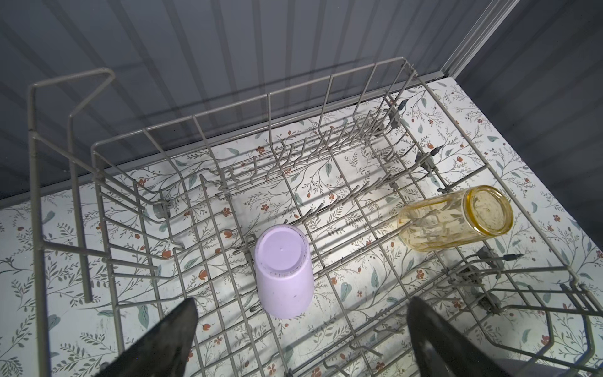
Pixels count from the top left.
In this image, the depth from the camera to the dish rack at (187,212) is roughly 397 millimeters.
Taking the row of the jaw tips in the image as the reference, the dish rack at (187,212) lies above it.
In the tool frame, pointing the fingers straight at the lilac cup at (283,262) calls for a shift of 18 millimeters to the left and 74 millimeters down.
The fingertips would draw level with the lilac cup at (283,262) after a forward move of 100 millimeters.
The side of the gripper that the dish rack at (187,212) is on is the left.
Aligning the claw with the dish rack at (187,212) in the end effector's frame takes 214 millimeters to the left and 130 millimeters down.
